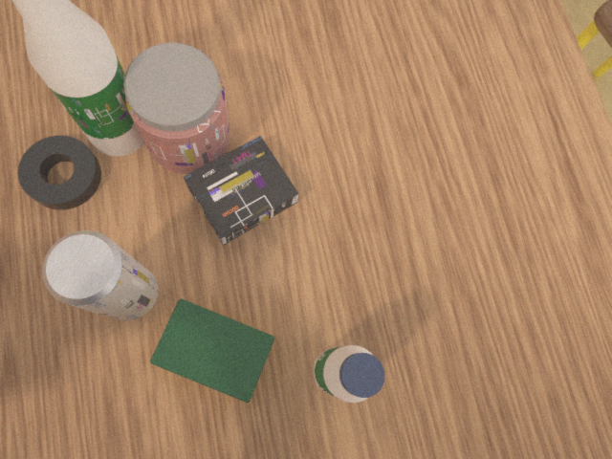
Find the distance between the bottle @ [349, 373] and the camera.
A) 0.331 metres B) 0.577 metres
A)

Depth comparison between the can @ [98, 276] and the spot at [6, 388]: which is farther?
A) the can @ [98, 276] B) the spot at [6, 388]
B)

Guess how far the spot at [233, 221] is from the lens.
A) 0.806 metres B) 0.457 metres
B)

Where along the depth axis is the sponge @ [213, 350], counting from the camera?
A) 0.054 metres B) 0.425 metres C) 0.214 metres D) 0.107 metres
B)

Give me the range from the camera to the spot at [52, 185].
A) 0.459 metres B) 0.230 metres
A)

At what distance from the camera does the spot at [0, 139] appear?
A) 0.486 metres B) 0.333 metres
A)

